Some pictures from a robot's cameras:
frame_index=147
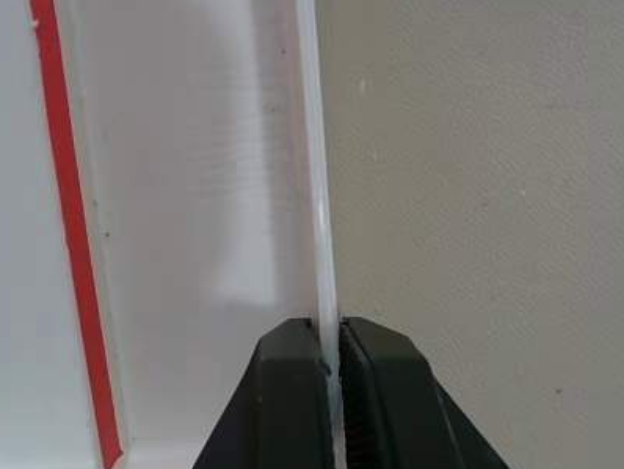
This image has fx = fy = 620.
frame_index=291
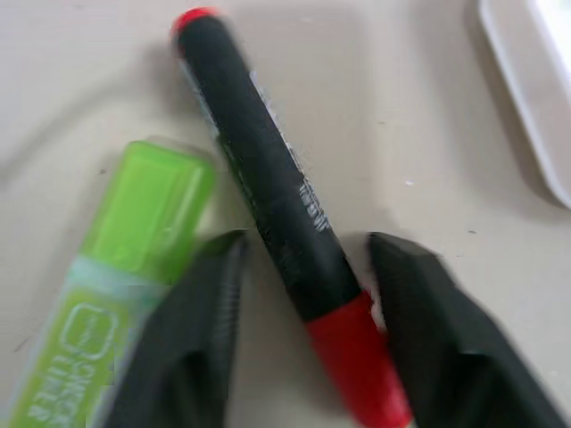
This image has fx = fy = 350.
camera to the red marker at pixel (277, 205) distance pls The depth is 0.089 m.
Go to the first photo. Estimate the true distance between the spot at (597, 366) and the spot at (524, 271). About 0.023 m, straight-line.
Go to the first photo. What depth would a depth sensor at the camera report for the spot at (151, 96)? The depth is 0.113 m.
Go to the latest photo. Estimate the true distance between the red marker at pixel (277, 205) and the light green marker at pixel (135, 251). It comes to 0.037 m.
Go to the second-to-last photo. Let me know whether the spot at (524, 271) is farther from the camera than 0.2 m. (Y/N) N
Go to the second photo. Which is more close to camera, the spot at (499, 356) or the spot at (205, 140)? Looks like the spot at (499, 356).
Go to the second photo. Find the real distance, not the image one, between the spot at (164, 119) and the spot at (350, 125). Estimated: 0.055 m.
